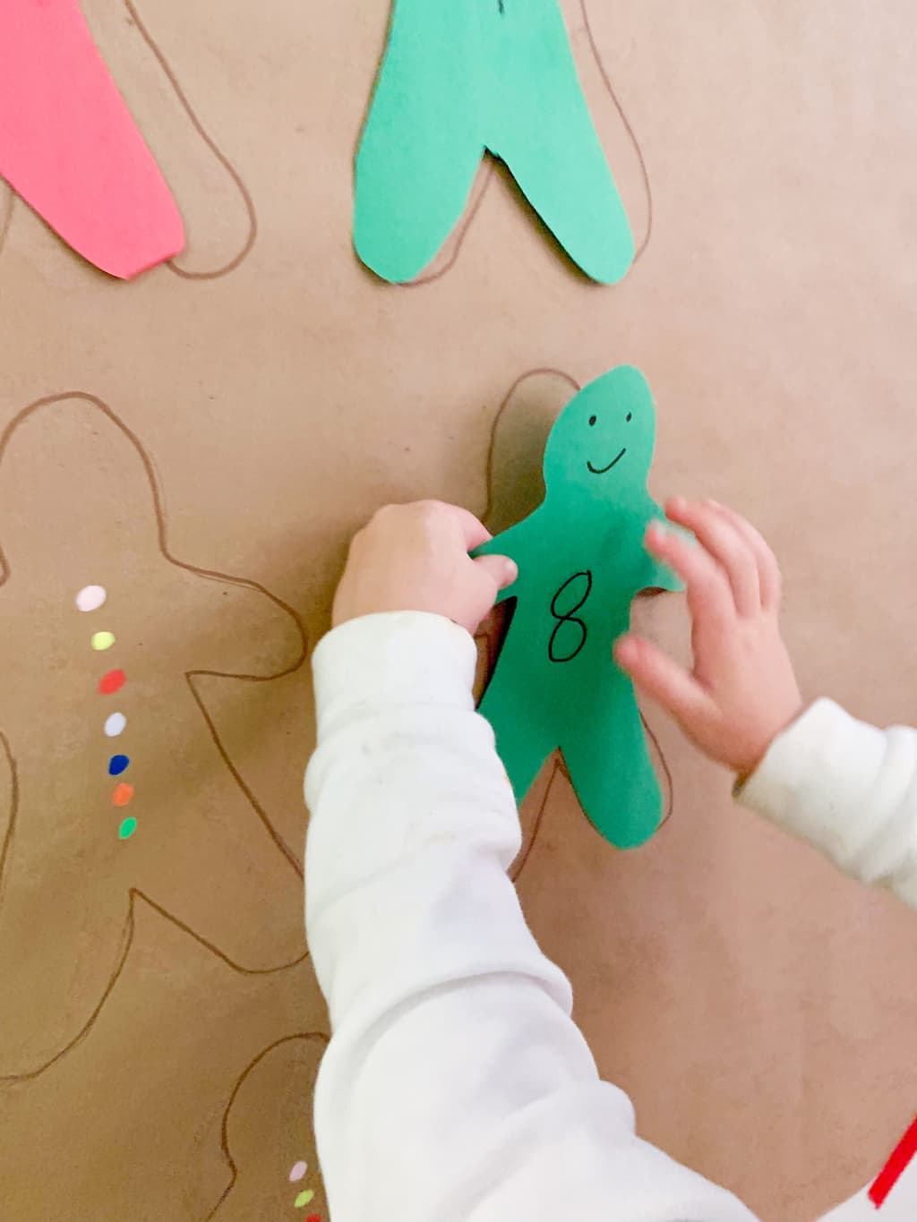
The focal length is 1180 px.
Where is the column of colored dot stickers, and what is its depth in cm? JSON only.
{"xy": [113, 720], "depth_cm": 43.6}
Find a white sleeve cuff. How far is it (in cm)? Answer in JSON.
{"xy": [391, 666], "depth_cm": 43.3}
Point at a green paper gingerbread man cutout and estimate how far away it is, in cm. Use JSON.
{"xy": [582, 611], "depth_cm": 54.3}
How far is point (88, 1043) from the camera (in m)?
0.461
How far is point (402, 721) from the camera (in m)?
0.427
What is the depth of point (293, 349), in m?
0.435
